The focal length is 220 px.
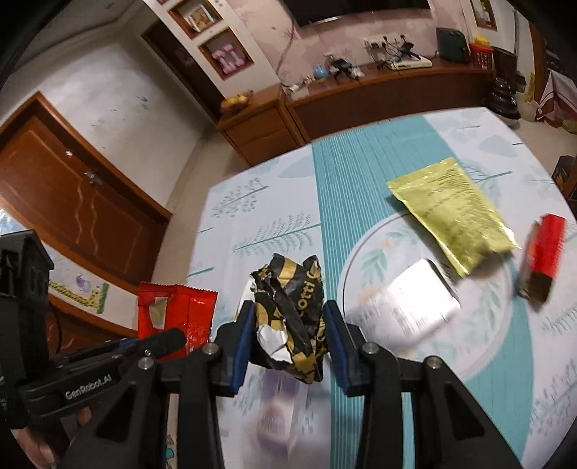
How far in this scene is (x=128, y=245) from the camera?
1.616 m

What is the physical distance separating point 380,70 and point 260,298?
170.2 centimetres

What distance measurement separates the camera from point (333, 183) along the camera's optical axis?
31.2 cm

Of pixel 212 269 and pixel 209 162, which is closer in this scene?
pixel 212 269

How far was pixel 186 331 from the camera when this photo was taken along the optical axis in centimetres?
15.6

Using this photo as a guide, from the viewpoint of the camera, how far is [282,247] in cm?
29.6

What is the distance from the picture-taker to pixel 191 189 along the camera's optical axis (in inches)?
79.93

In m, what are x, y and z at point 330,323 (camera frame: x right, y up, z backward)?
(0.019, -0.035, -0.097)

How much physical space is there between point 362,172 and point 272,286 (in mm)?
256

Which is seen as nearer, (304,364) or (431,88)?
(304,364)

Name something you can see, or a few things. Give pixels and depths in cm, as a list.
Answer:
- black-and-gold wrapper (292, 318): 10.1 cm

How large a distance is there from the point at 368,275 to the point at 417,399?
0.176m

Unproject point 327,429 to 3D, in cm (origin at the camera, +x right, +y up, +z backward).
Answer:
(3.8, -18.0, -16.3)

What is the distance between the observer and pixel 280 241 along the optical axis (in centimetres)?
30.2

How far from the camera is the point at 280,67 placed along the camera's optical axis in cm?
128.9

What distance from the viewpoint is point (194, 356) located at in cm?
6.9

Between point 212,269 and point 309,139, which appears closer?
point 212,269

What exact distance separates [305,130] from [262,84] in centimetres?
51.6
